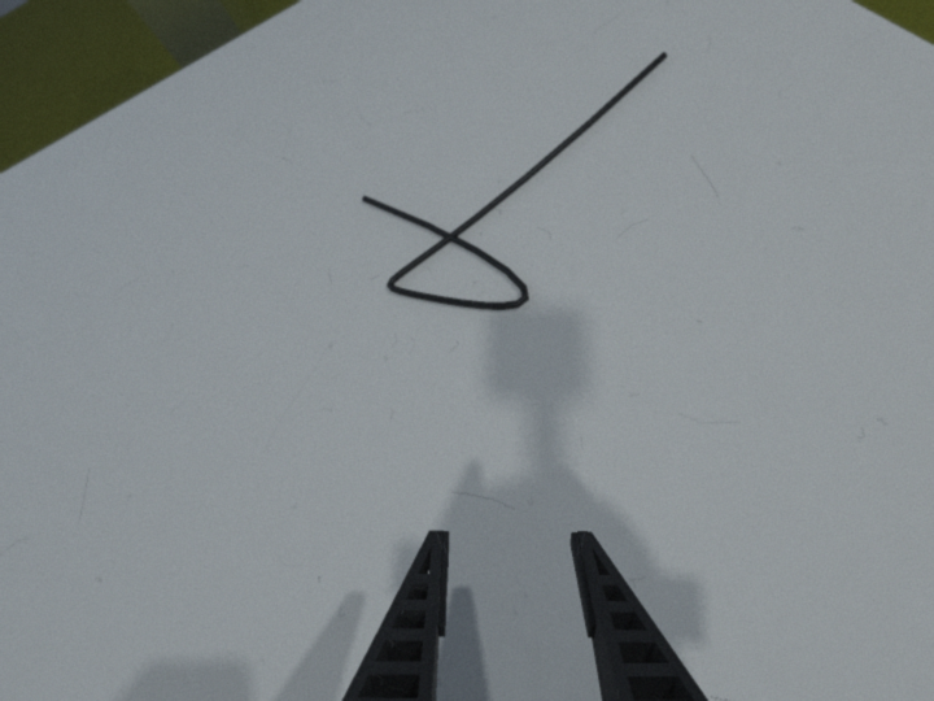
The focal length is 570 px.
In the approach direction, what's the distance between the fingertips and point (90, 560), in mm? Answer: 93 mm
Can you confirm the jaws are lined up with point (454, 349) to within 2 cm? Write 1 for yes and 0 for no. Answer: 0
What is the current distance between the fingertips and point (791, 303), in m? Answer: 0.165 m
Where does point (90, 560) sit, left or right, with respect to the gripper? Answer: left
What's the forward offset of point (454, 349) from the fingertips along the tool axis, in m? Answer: 0.139 m
